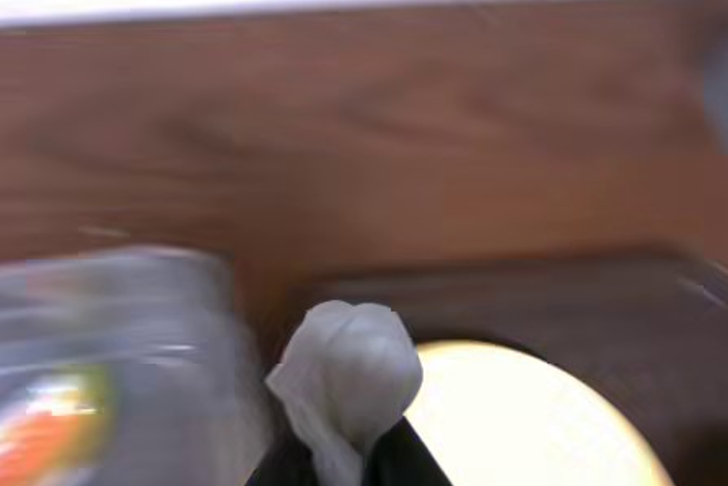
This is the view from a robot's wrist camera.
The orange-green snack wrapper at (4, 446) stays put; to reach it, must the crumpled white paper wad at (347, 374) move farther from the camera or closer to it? farther
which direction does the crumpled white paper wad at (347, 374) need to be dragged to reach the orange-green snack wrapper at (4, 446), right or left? left
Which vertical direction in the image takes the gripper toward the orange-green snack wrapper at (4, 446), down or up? down
